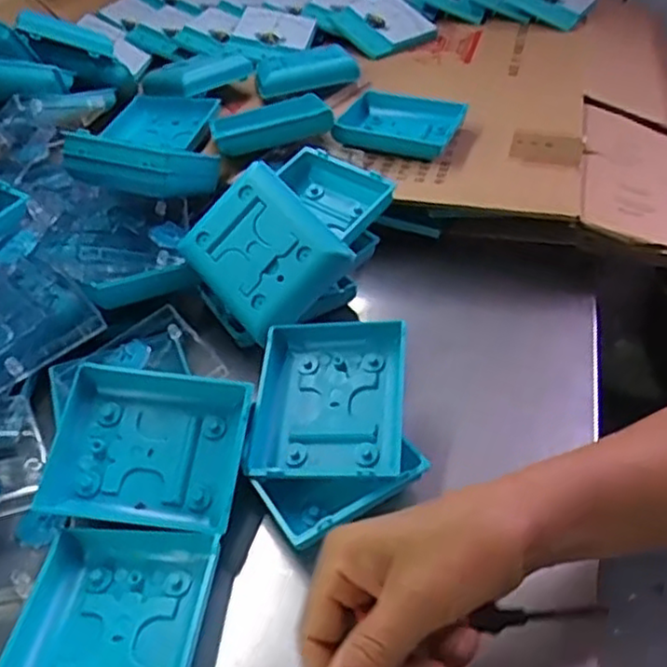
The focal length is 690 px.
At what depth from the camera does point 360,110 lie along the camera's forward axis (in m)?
0.71

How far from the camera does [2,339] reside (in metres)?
0.47

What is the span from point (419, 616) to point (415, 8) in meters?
0.86

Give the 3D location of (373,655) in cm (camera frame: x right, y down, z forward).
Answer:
(1.6, 12.8, 27.2)

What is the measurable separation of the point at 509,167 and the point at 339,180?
159mm

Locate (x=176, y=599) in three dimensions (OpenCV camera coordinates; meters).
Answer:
(-0.086, 0.146, 0.377)

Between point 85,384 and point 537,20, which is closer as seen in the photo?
point 85,384

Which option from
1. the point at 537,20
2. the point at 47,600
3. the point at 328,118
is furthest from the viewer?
the point at 537,20

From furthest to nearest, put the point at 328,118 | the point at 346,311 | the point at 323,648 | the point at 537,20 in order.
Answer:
the point at 537,20, the point at 328,118, the point at 346,311, the point at 323,648

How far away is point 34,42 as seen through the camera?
2.180 ft

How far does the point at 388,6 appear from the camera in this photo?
90.1 cm

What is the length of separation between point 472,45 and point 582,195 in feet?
1.22

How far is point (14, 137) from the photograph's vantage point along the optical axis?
2.076 ft

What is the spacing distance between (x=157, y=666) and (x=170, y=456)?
0.400 ft

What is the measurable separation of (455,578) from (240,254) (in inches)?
11.29

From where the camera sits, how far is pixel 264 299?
1.572ft

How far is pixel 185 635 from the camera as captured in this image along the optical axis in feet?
1.18

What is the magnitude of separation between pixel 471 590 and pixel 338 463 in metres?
0.15

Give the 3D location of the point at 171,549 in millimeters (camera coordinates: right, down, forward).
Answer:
(-93, 125, 396)

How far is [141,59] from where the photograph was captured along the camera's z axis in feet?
2.80

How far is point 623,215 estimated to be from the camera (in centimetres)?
59.0

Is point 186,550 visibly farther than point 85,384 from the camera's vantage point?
No
